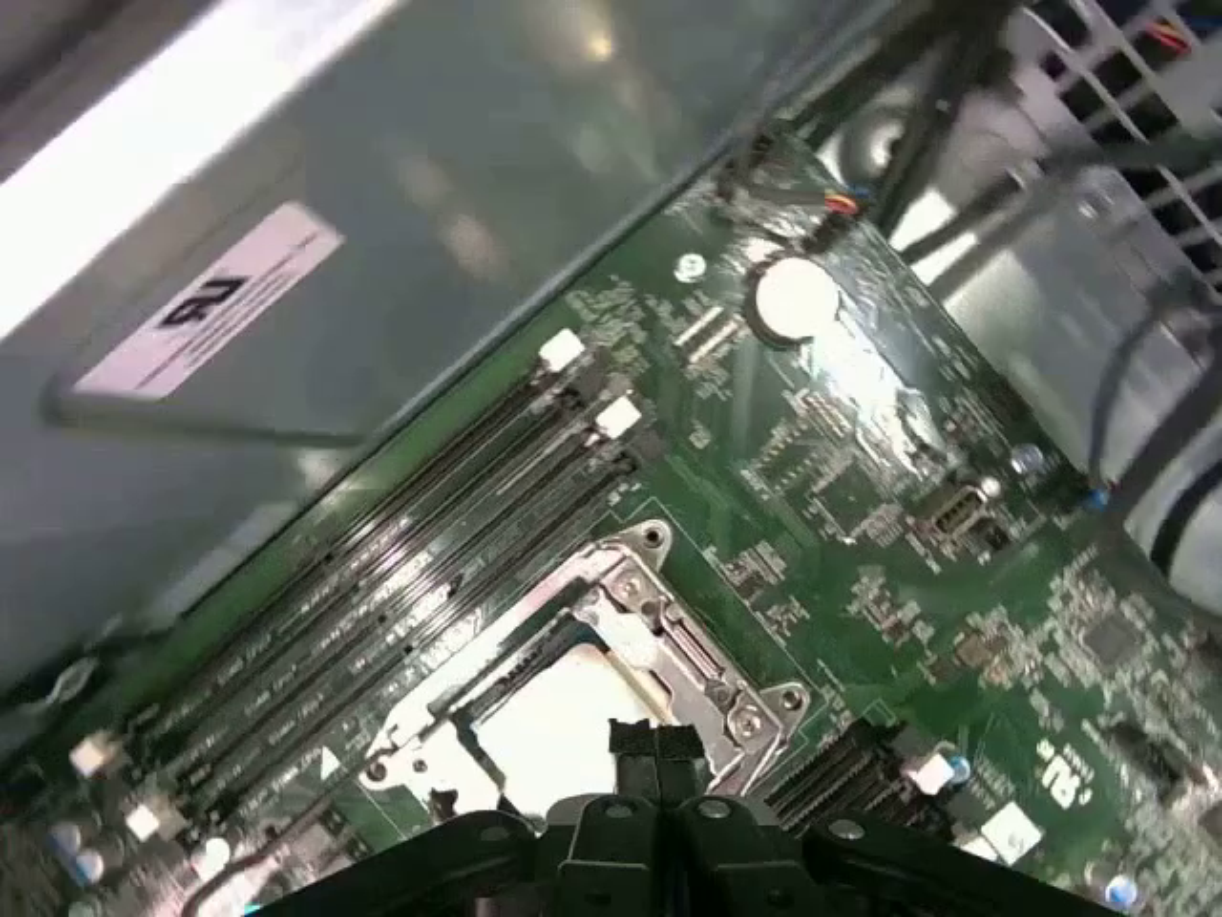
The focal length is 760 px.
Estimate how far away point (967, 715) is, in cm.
20.0
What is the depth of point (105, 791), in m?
0.196
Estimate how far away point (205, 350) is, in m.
0.092
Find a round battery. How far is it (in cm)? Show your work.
Position in the image: (795, 295)
Opposite edges: (752, 331), (822, 268)
Size in pixels = √((822 - 752)² + (331 - 268)²) = 94 px
Physical size ≈ 2.3 cm
Distance from the camera = focal length · physical size / size in pixels = 760 · 2.3 / 94 = 18.6 cm
